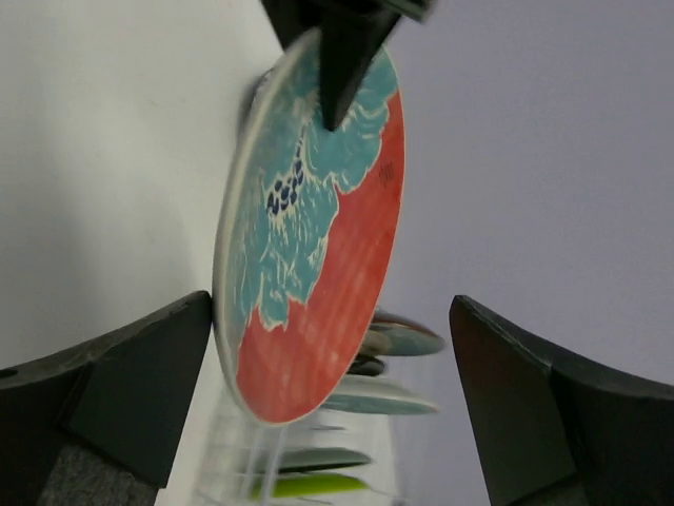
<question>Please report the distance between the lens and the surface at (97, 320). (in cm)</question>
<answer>37.7</answer>
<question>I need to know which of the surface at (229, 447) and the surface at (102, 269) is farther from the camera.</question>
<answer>surface at (229, 447)</answer>
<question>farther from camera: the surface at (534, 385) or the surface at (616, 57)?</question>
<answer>surface at (616, 57)</answer>
